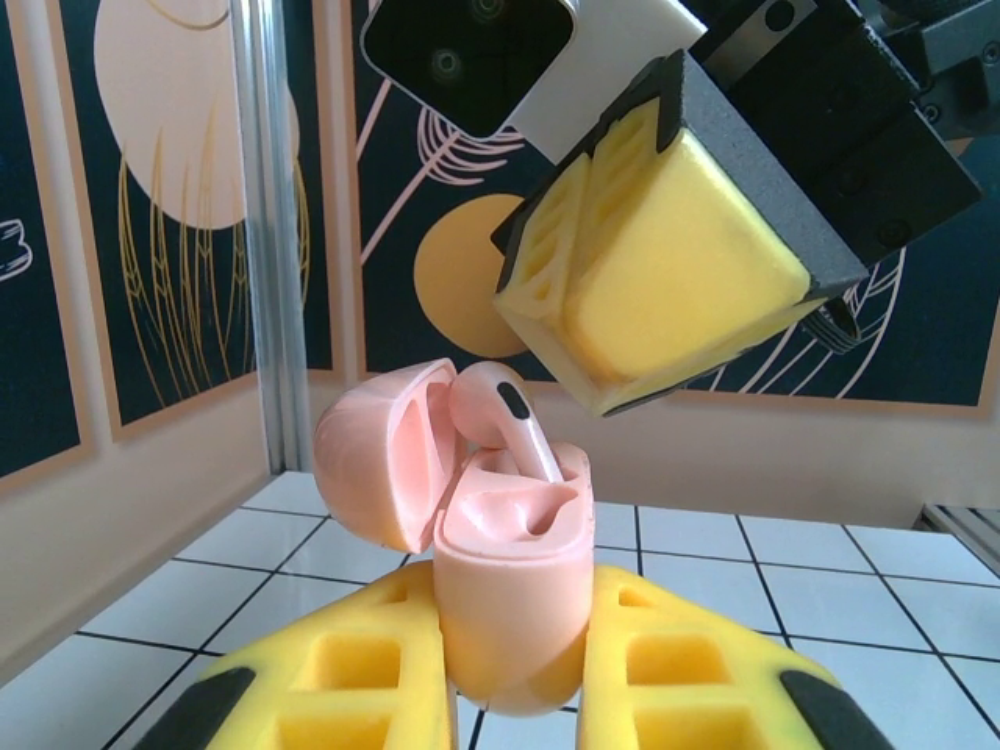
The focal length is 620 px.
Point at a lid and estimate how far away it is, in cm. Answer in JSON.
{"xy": [386, 444], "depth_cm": 8.3}
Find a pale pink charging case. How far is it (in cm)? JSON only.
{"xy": [511, 535], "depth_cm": 8.5}
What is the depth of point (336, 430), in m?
0.088
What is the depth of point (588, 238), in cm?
10.3
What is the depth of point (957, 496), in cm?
65.0
